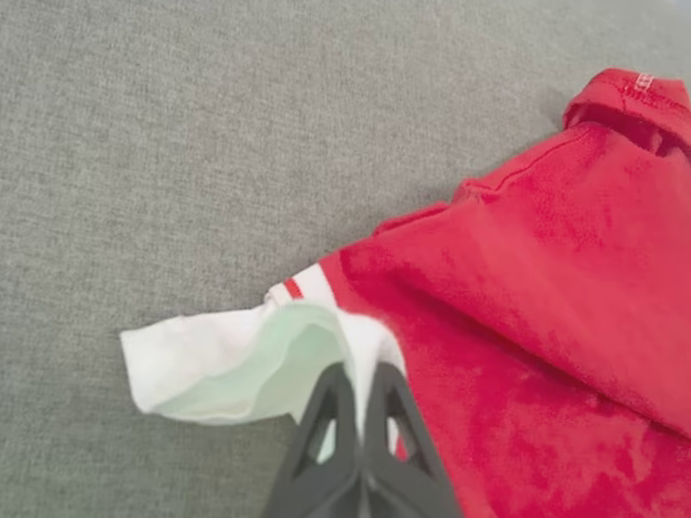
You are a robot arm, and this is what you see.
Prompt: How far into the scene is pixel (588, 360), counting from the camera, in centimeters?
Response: 21.4

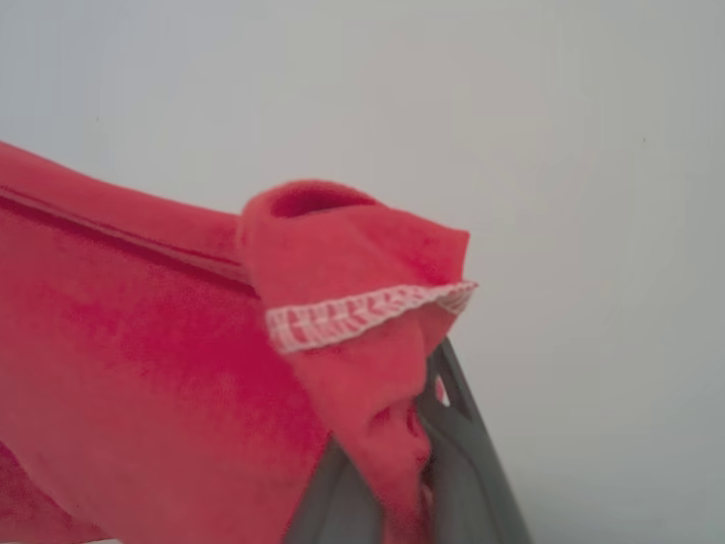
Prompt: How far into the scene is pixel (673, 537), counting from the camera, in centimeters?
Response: 53.6

